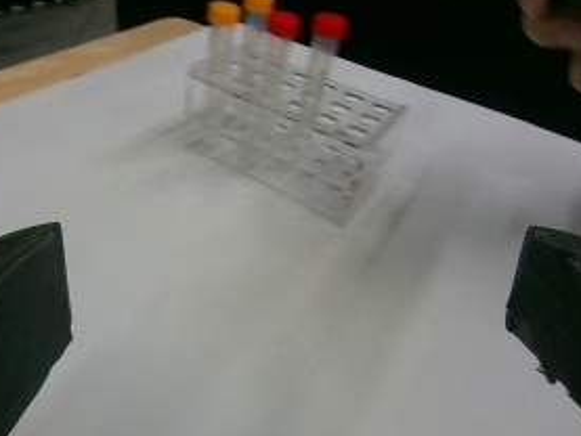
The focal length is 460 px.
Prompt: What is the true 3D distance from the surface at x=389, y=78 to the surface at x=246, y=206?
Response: Around 33.6 cm, point to point.

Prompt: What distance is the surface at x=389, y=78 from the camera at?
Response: 59.1 cm.

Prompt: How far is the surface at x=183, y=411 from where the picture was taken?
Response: I'd say 21.7 cm.

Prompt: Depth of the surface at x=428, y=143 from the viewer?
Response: Roughly 47.7 cm from the viewpoint.

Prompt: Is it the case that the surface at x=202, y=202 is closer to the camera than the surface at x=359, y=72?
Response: Yep.

